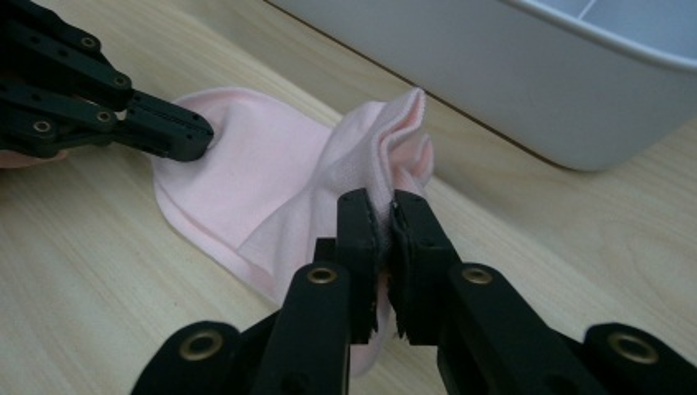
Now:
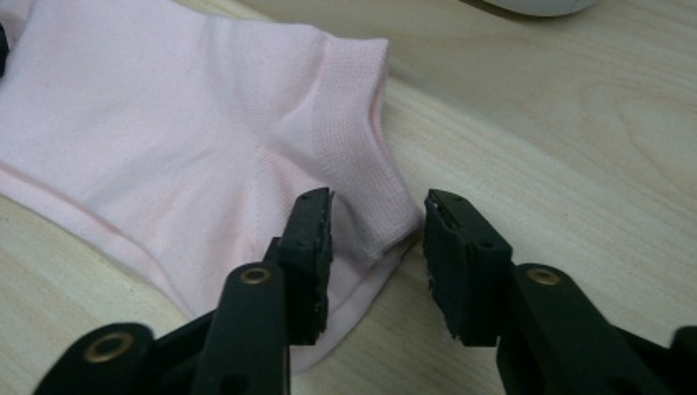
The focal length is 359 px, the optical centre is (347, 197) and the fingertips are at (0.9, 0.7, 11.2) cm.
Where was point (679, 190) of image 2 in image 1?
[669, 308]
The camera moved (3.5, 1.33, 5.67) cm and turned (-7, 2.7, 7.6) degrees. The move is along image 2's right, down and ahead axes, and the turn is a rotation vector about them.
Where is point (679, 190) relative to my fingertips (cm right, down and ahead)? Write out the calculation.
Match in image 1: (669, 308)
Lens distortion: small
Without the rotation = (669, 308) rotated by (7, -2.7, -7.6) degrees = (641, 219)
Parallax in x = 641 - 679 = -38 px
Pixels from centre = 641 - 347 = 294 px
Depth = (focal length * move right - pixels from centre * move ahead) / parallax = (359 * 3.5 - 294 * 5.67) / (-38) = (1256.5 - 1666.98) / (-38) = -410.48 / (-38) = 10.8 cm
Right of the camera = (x - centre x) * depth / focal length = (679 - 347) * 10.8 / 359 = 10.0 cm
Down from the camera = (y - centre y) * depth / focal length = (190 - 197) * 10.8 / 359 = -0.2 cm
From the fingertips = (right, down, depth) - fingertips = (10.0, -0.2, 10.8) - (0.9, 0.7, 11.2) = (9.1, -0.9, -0.4) cm
Between the fingers? no
